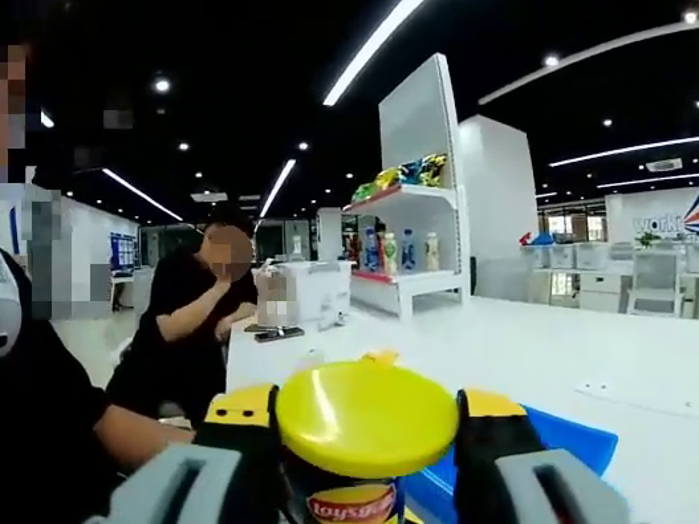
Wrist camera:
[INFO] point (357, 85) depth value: 9.0 ft.
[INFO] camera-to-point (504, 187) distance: 8.9 ft.
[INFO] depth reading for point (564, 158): 12.4 ft.
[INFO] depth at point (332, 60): 7.4 ft.
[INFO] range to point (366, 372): 0.4 ft.
